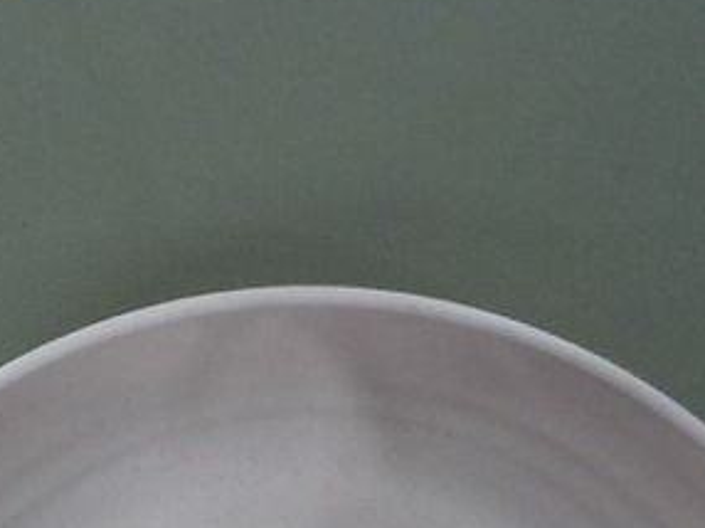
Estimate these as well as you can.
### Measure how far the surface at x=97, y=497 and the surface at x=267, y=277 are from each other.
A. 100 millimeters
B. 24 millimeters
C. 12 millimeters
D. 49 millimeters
D

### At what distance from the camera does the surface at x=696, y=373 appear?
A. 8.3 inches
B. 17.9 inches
A

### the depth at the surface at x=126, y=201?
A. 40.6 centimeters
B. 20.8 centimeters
B

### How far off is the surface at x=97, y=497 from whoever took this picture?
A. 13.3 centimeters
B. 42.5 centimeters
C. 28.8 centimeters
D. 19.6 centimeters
D

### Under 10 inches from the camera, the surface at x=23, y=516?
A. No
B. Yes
B

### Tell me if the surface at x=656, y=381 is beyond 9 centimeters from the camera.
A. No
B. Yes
B

